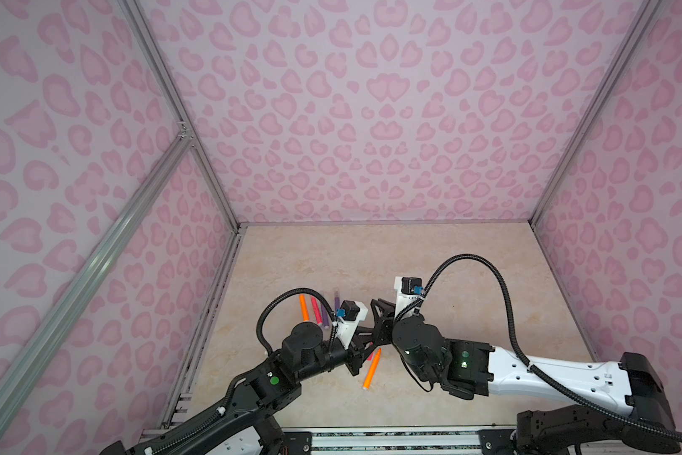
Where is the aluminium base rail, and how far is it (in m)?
(440, 445), 0.759 m
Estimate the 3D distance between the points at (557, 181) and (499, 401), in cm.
76.3
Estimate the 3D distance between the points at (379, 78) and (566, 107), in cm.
55.9
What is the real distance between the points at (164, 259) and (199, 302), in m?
0.22
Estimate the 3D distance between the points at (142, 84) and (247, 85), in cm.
24.8
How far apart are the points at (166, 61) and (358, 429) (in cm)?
106.4
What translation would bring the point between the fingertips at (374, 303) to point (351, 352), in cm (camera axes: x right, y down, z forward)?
-4.7, 8.1, -8.5
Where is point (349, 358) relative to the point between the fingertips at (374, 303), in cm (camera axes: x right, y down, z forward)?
-5.2, 9.9, -6.6
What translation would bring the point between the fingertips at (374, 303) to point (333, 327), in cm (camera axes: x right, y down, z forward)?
-8.0, 2.9, -10.4
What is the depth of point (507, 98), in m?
0.91
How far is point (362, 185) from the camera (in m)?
1.14
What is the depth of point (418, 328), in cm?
50.2
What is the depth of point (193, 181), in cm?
101.0
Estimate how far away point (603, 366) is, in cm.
44.3
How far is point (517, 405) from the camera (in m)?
0.81
